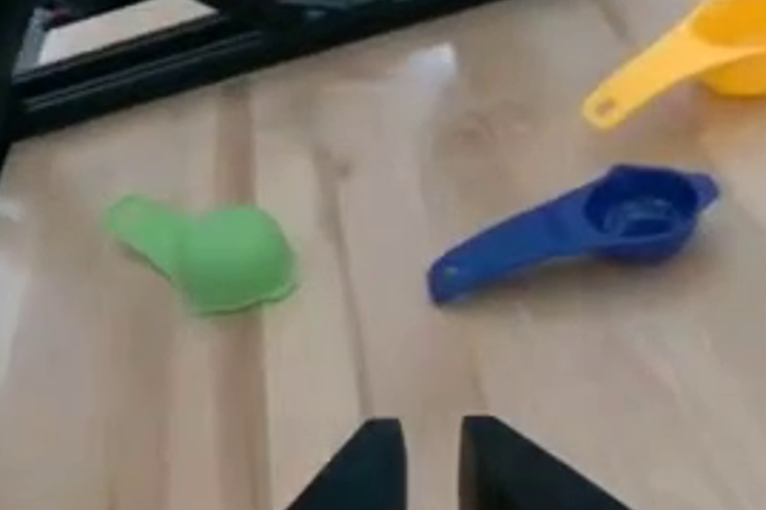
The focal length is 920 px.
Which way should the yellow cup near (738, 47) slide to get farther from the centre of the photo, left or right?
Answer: right
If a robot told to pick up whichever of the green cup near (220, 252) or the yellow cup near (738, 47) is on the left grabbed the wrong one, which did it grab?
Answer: the yellow cup
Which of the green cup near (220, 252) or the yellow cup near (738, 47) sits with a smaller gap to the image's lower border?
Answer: the green cup
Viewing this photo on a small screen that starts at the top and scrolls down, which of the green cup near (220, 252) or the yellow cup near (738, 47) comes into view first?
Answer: the yellow cup
